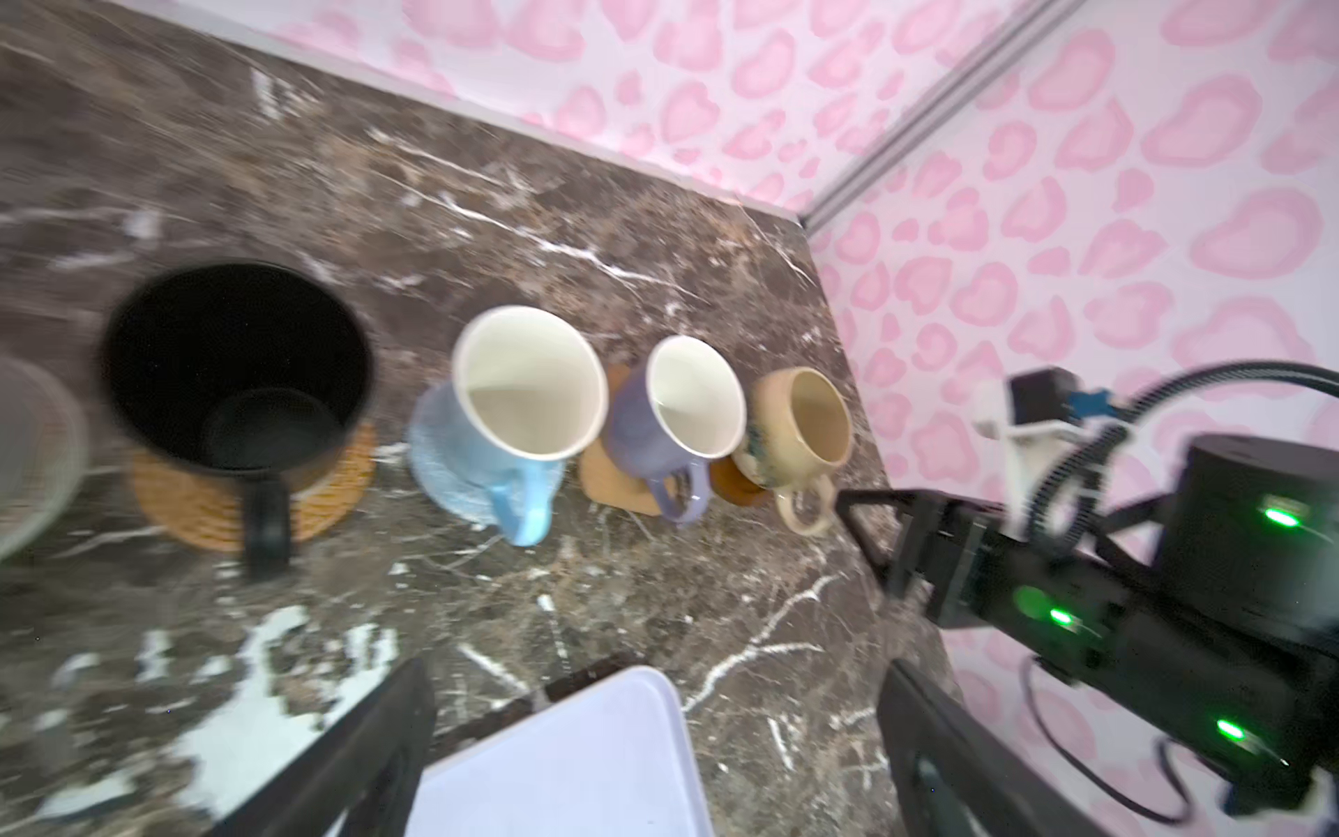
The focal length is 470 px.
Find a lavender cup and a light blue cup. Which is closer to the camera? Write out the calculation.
Lavender cup: at (671, 388), depth ~ 38.0 cm
Light blue cup: at (546, 413), depth ~ 31.9 cm
Compare the depths: 31.9 < 38.0
Closer to the camera: light blue cup
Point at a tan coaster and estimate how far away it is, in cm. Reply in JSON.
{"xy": [192, 503], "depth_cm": 24.2}
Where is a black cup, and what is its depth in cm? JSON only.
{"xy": [234, 353], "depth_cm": 23.6}
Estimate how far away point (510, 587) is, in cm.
31.5
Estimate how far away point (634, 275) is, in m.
0.477
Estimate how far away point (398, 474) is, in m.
0.302
